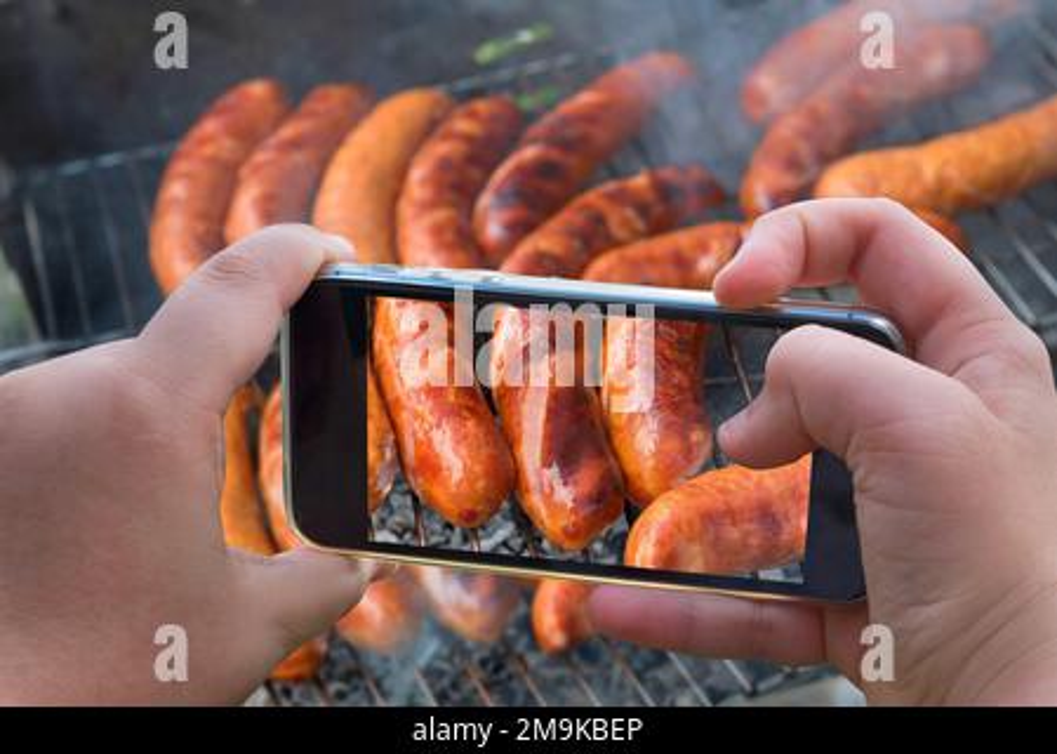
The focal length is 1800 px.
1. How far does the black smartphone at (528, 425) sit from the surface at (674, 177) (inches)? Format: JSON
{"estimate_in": 8.5}
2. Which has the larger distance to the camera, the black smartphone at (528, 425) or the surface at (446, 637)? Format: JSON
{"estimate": "surface at (446, 637)"}
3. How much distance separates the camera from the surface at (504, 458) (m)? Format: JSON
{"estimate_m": 0.456}
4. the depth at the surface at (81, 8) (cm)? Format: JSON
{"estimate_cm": 65.4}
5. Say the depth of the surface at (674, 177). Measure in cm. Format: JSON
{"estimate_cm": 63.6}
